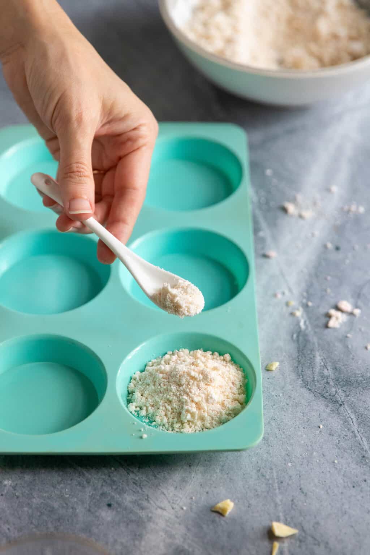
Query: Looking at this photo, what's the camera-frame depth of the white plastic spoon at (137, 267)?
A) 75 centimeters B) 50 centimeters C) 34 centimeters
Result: B
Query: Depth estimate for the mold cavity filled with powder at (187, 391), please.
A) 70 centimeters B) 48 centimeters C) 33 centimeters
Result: B
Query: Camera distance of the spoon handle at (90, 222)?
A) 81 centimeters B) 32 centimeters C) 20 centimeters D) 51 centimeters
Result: D
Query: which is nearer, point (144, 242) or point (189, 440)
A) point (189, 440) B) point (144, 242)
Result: A
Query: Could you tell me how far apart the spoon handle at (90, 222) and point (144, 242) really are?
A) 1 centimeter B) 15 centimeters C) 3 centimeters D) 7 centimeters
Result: D
